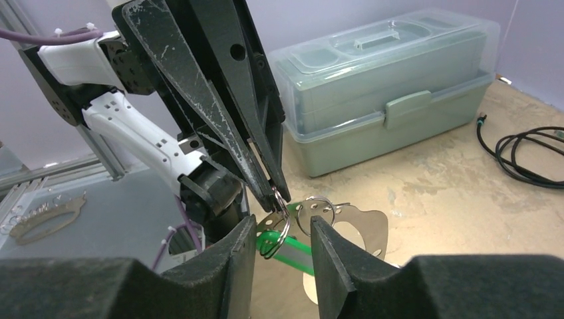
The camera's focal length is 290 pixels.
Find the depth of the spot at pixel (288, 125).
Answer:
55.3 centimetres
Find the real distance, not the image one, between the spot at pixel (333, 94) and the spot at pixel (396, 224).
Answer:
24.3 centimetres
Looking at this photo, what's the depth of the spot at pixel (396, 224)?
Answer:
47.8 centimetres
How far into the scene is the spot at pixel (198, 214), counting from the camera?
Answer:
43.2 centimetres
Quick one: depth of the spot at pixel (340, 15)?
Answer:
62.2 centimetres
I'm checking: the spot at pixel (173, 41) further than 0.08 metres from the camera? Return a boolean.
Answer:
true
